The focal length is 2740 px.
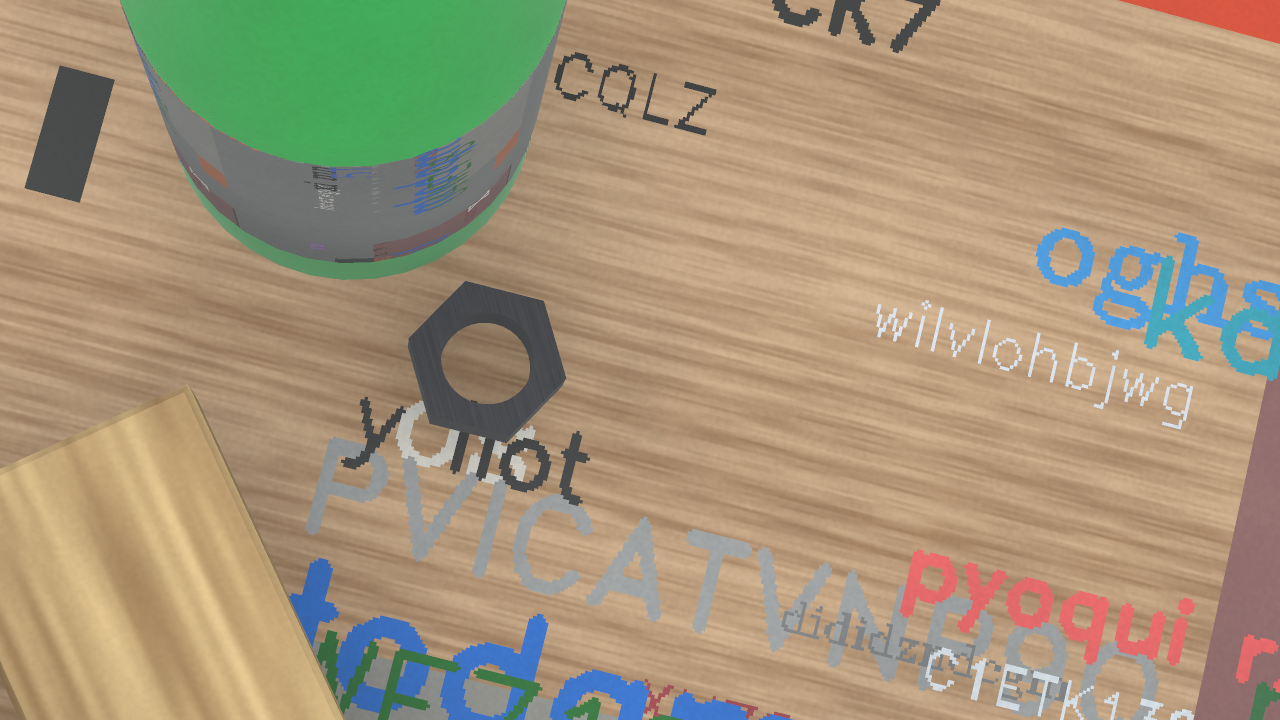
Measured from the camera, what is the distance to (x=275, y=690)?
35.4 centimetres

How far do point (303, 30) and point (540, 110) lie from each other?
0.377 ft

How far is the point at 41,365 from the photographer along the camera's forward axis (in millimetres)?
378

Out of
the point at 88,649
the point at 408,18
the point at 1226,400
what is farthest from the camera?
the point at 1226,400

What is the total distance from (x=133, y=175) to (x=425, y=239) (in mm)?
48

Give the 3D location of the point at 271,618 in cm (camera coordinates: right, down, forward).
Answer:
(-4.8, 3.4, 35.5)

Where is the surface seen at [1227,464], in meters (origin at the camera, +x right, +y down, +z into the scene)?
(0.084, 0.015, 0.392)

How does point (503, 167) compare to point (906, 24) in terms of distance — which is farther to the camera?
point (906, 24)

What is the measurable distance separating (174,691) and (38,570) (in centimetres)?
2.3

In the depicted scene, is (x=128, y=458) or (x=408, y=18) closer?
(x=408, y=18)

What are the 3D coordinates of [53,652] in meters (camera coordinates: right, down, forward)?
(-0.075, 0.038, 0.352)

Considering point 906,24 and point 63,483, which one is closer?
point 63,483

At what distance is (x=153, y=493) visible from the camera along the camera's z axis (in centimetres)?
35.5

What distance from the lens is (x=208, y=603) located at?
35.4 cm

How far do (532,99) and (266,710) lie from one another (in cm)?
8.8

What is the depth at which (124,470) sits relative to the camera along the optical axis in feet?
1.166

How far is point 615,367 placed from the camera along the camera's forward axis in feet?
1.265

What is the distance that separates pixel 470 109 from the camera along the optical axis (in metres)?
0.295

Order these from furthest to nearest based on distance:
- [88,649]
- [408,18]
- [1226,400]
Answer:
[1226,400], [88,649], [408,18]

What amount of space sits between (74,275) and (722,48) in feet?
0.318

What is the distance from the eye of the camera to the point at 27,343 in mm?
378

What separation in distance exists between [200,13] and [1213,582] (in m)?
0.180

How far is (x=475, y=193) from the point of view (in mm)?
351
